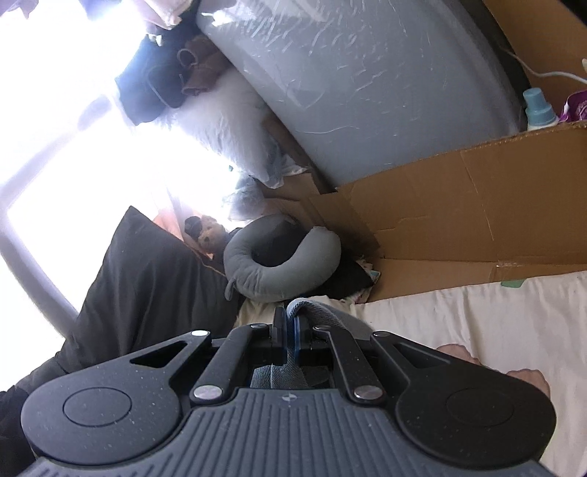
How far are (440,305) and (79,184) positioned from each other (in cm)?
94.8

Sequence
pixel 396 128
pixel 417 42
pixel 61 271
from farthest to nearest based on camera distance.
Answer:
pixel 61 271 > pixel 396 128 > pixel 417 42

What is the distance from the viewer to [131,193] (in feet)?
2.25

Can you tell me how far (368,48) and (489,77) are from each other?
188 millimetres

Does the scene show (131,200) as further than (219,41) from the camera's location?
Yes

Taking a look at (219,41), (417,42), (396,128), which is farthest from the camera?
(219,41)

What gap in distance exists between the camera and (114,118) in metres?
0.64

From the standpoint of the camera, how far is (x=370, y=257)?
0.68 m

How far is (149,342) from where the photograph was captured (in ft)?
1.94

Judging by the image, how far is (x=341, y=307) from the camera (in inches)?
20.96

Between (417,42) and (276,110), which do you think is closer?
(417,42)

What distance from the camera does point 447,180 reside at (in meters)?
0.37

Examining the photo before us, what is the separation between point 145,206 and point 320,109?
55.8 cm

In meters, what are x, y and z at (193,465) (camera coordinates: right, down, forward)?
(-0.018, 0.039, 0.035)

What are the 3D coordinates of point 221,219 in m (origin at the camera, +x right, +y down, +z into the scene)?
(-0.217, -0.093, 0.791)

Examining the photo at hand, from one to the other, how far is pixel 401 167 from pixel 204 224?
0.56 metres

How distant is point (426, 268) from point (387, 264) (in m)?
0.12

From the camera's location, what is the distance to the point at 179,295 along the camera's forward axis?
64.4 centimetres

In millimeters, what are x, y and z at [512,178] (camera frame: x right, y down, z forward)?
(297, -99, 271)

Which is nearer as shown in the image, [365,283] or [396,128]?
[396,128]

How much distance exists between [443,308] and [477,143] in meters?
0.27

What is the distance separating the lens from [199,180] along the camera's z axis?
73.9 centimetres

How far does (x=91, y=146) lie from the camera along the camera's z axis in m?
0.61
